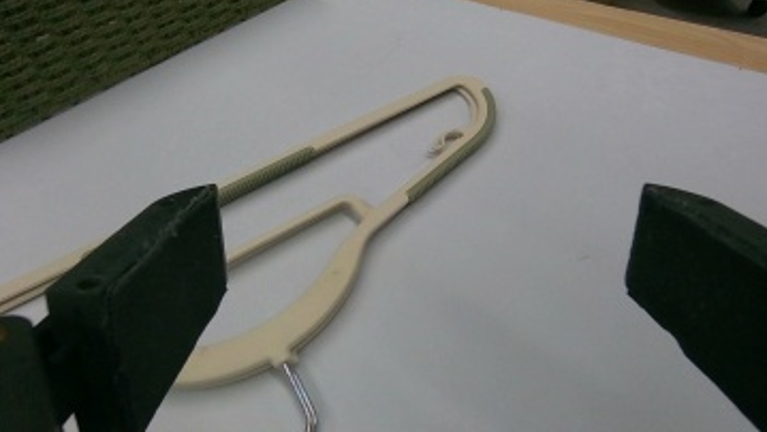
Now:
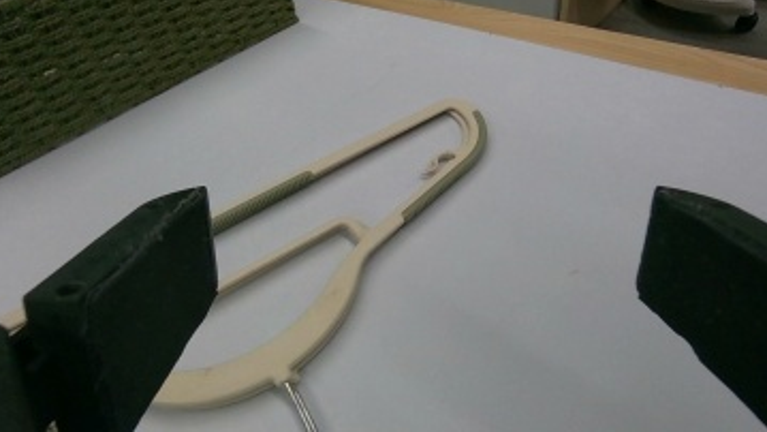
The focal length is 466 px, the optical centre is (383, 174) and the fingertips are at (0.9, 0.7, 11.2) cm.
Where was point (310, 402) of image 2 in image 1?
[309, 384]
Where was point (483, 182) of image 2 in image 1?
[491, 162]
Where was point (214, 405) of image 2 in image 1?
[212, 384]
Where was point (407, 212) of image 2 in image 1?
[411, 191]
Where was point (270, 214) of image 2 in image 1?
[271, 190]
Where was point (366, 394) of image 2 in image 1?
[366, 378]
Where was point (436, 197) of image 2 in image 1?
[443, 177]
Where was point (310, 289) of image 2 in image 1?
[311, 268]
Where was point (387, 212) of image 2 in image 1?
[392, 191]
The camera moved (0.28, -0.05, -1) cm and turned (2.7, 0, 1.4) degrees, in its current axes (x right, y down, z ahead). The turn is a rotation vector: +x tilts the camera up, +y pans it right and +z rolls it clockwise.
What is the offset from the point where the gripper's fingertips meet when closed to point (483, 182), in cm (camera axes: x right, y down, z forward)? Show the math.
Match in image 1: (491, 162)
Lens distortion: small
Without the rotation = (491, 162) rotated by (-2.7, 0, -1.4) degrees = (491, 181)
Disparity in x = 491 - 483 = 8 px, too small to triangulate
Depth ≈ 30.3 cm
Right of the camera = (x - centre x) × depth / focal length = (483 - 383) × 30.3 / 466 = 6.5 cm
Down from the camera = (y - centre y) × depth / focal length = (182 - 174) × 30.3 / 466 = 0.5 cm
From the fingertips = (right, down, depth) - fingertips = (6.5, 0.5, 30.3) - (0.9, 0.7, 11.2) = (5.6, -0.2, 19.1) cm
Is that point where the fingertips would close? no
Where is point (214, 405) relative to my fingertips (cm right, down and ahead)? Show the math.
Match in image 1: (212, 384)
Lens distortion: small
Without the rotation = (212, 384) rotated by (-2.7, 0, -1.4) degrees = (214, 415)
Disparity in y = 415 - 405 = 10 px
Pixels from centre = 415 - 174 = 241 px
Depth = (focal length × move down - pixels from centre × move ahead) / disparity = (466 × (-0.05) - 241 × (-1)) / 10 = (-23.3 - (-241)) / 10 = 217.7 / 10 = 21.8 cm
Right of the camera = (x - centre x) × depth / focal length = (214 - 383) × 21.8 / 466 = -7.9 cm
Down from the camera = (y - centre y) × depth / focal length = (405 - 174) × 21.8 / 466 = 10.8 cm
From the fingertips = (right, down, depth) - fingertips = (-7.9, 10.8, 21.8) - (0.9, 0.7, 11.2) = (-8.8, 10.1, 10.6) cm
Is that point where the fingertips would close? no
